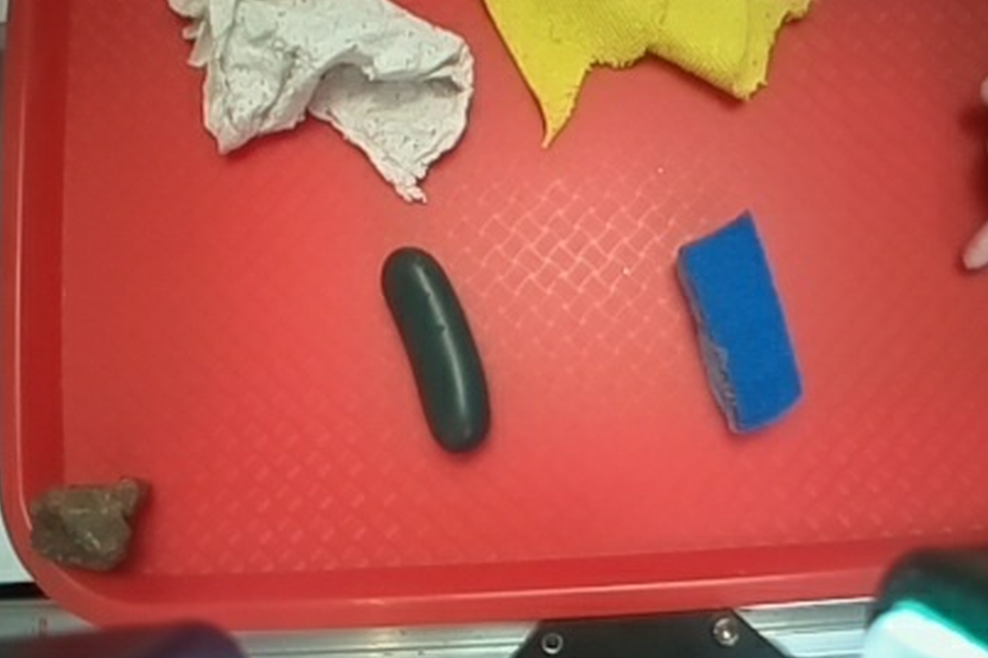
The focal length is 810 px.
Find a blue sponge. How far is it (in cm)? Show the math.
Location: (739, 316)
Opposite edges: (713, 234), (768, 424)
Apparent size = sqrt((768 - 713)^2 + (424 - 234)^2) = 198 px
Actual size ≈ 7.0 cm
Depth = focal length * actual size / apparent size = 810 * 7.0 / 198 = 28.6 cm
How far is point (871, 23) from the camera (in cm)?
31.4
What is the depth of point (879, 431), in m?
0.300
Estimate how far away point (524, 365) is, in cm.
30.0
